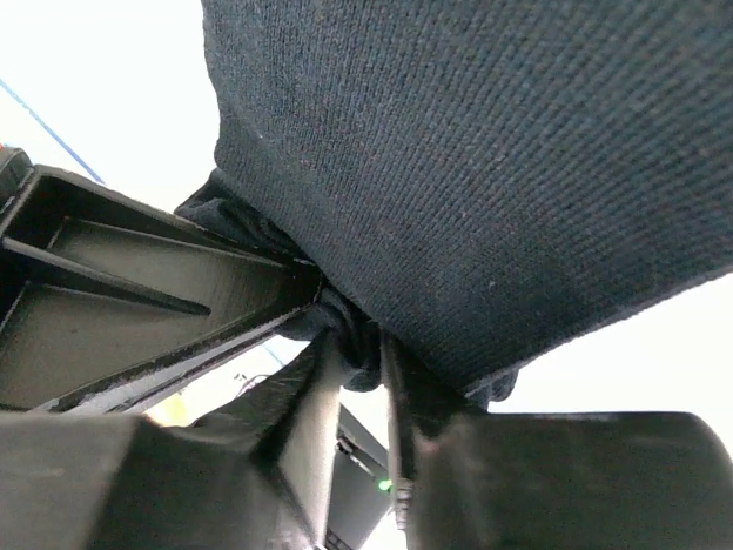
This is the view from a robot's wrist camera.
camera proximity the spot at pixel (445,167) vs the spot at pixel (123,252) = The spot at pixel (445,167).
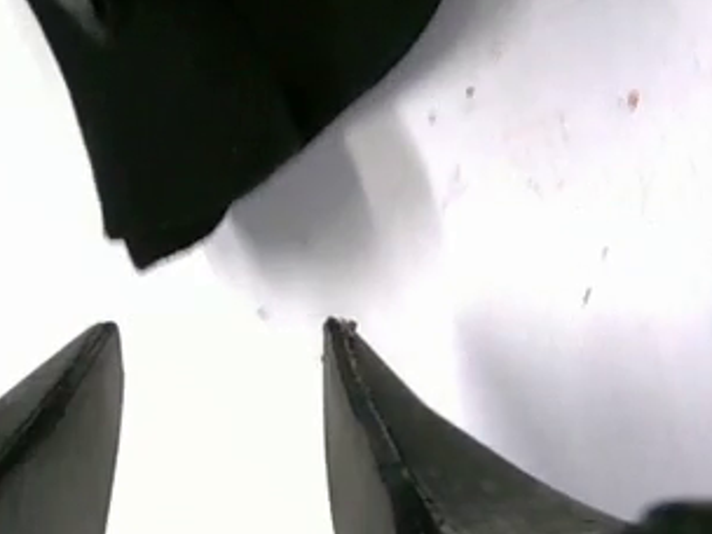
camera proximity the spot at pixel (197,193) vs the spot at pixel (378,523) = The spot at pixel (378,523).
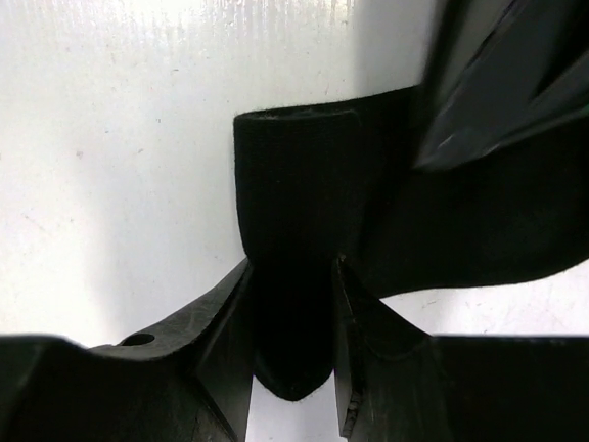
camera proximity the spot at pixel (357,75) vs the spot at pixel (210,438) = The spot at pixel (210,438).
